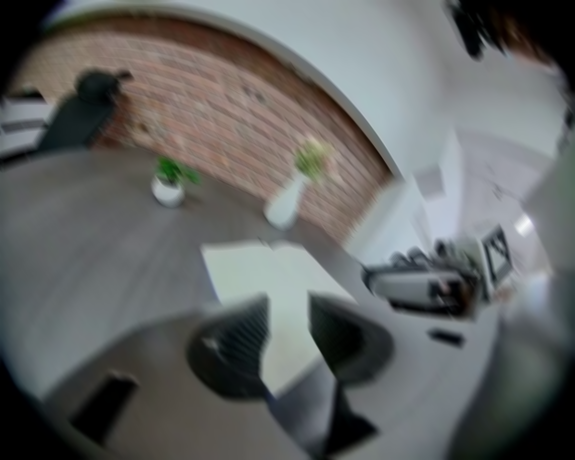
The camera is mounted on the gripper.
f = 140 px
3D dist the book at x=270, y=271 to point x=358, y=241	1024mm
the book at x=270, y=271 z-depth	252mm
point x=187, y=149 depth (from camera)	530mm
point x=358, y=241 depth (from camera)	1071mm
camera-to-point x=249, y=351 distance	83mm
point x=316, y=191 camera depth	851mm
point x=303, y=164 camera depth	417mm
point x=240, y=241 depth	297mm
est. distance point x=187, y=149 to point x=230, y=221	515mm
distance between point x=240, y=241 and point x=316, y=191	678mm
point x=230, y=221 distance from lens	349mm
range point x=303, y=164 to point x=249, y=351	454mm
